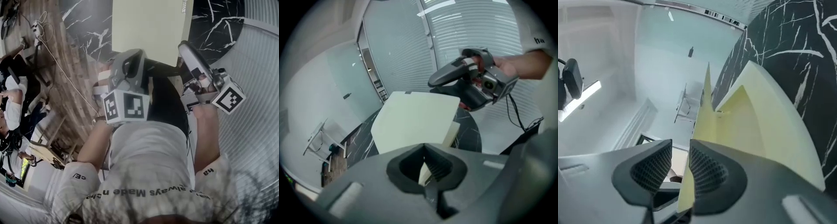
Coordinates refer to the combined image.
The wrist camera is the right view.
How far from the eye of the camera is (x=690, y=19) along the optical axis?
4.469ft

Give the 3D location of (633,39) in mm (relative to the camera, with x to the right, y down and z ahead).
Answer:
(-1576, -1777, 1711)

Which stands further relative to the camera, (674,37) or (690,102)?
(690,102)

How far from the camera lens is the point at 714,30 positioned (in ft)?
4.94

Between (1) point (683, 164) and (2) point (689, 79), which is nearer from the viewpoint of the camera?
(2) point (689, 79)

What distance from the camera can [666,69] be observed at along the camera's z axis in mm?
2255

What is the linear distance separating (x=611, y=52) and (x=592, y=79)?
110.0cm

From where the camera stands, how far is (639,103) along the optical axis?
3275mm

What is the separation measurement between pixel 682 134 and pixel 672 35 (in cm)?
296.5

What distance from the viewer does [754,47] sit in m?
0.31

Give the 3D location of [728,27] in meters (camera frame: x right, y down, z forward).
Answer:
(0.667, -1.584, 1.462)

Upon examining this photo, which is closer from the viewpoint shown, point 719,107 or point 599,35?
point 719,107

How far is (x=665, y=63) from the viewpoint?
7.049 ft

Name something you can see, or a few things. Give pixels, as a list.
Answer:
- folder sheet [767,129]

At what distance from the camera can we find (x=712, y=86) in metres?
2.59

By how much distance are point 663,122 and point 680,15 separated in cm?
319.2

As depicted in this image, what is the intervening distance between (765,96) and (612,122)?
11.794ft

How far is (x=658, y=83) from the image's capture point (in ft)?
8.63
